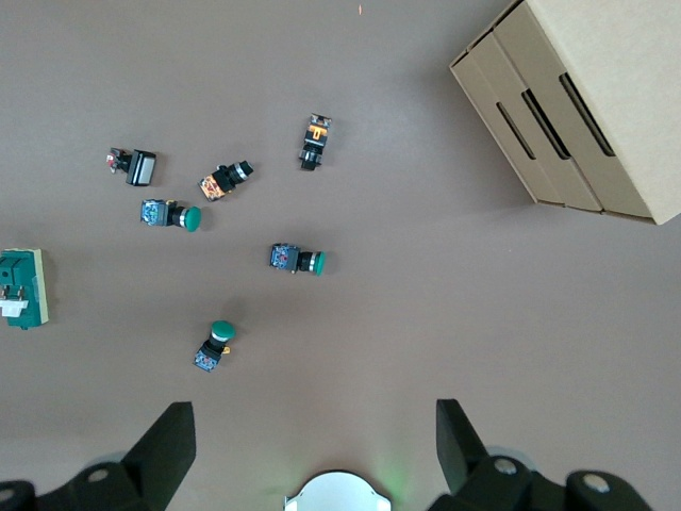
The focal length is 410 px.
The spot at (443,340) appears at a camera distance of 26 inches.
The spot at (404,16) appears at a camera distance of 22 inches.
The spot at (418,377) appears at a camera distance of 27 inches.
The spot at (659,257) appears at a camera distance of 25 inches.
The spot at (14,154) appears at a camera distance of 24 inches.
